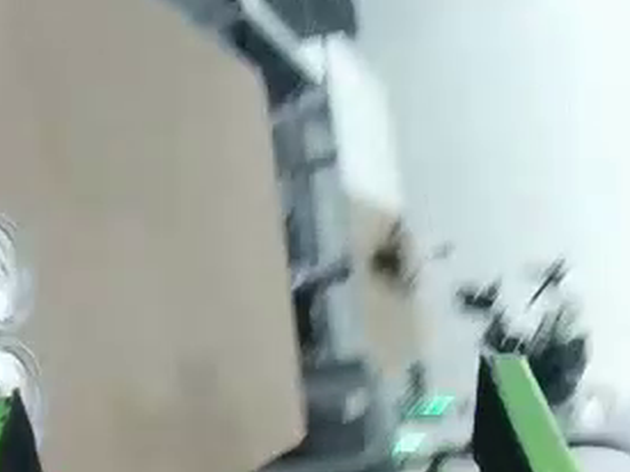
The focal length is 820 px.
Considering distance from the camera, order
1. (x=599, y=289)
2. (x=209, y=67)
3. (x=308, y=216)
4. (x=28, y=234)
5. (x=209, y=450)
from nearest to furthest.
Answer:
(x=28, y=234), (x=209, y=450), (x=209, y=67), (x=308, y=216), (x=599, y=289)

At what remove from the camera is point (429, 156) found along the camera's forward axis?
4341 millimetres

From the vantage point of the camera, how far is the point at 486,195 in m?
4.283

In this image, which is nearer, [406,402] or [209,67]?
[209,67]

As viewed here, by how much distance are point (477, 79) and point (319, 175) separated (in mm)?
1621

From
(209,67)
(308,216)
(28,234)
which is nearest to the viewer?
(28,234)

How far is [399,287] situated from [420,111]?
1273 millimetres

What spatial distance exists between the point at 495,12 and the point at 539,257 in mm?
1292

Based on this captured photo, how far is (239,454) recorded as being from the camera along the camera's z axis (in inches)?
40.03

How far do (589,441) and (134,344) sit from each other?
77.3 centimetres

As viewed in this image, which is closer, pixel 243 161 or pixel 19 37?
pixel 19 37

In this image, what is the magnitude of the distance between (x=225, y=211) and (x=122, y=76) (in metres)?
0.295

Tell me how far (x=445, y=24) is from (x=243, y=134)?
326.1 centimetres

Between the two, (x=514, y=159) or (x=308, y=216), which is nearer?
(x=308, y=216)

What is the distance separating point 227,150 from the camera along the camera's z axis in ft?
3.736

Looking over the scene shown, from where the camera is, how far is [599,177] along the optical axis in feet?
13.464

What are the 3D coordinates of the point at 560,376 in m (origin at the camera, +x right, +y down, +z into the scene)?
(0.352, 0.204, 1.147)

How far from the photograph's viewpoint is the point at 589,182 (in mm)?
4121

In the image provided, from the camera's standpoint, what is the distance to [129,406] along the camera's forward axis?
76.5 cm

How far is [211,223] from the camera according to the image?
1038 mm

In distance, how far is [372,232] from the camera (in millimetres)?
3125

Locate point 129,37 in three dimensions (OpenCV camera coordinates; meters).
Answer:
(-0.202, -0.216, 0.871)

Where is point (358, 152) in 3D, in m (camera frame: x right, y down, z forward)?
(0.168, -0.315, 3.130)
